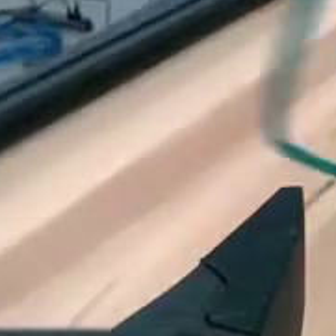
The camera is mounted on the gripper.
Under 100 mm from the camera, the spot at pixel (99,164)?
No
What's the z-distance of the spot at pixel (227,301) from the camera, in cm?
6.5 cm
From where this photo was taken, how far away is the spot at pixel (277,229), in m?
0.083 m
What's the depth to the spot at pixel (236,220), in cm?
24.4 cm
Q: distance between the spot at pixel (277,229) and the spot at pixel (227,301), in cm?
2.1 cm
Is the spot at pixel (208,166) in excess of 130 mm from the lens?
Yes
